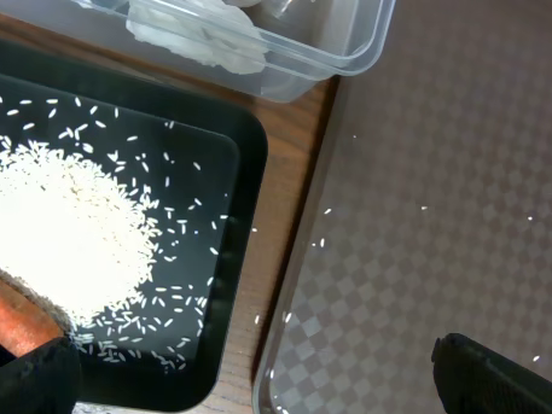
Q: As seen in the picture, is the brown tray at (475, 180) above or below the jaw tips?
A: above
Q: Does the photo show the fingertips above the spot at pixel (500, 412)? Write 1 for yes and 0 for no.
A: 1
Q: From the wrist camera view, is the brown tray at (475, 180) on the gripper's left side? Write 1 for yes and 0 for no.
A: 0
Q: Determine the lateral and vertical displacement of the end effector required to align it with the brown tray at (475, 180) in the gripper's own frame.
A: right: 180 mm; down: 40 mm
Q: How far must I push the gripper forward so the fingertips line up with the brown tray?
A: 230 mm
